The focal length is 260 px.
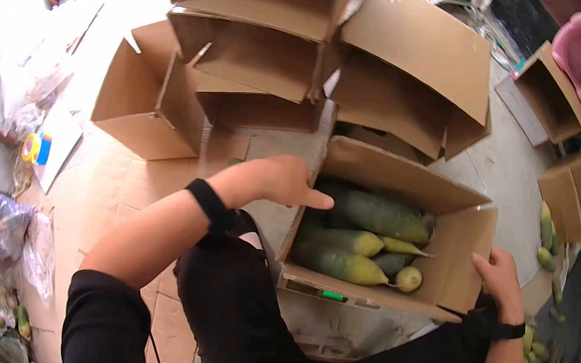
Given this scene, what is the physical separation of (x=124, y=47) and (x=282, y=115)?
0.559 m

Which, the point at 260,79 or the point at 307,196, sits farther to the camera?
the point at 260,79

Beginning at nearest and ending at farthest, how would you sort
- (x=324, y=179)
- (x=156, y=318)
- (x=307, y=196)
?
(x=307, y=196) → (x=324, y=179) → (x=156, y=318)

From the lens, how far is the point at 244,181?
0.266 meters

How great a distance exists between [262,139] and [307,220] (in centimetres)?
35.8

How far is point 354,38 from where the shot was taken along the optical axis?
1.375ft

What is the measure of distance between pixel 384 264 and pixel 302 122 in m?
0.515

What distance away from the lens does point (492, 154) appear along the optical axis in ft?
2.746

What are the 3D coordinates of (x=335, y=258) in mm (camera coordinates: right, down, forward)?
(83, 137, 457)

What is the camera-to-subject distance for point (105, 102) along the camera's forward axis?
1.775ft

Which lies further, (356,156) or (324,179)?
(324,179)

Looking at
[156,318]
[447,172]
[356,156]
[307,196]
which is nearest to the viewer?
[307,196]

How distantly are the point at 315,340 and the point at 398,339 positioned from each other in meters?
0.272

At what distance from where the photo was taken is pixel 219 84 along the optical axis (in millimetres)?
616

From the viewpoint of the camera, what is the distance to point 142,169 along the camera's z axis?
79.7cm

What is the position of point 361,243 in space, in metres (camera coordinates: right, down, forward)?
(0.142, 0.121, 0.496)

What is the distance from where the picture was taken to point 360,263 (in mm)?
448

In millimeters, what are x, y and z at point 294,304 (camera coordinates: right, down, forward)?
(14, 360, 712)

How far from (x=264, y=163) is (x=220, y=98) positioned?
2.147 ft

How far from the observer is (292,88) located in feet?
2.007

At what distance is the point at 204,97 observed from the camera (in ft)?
2.849

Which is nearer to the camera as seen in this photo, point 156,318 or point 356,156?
point 356,156

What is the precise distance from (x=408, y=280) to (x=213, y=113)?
761 millimetres
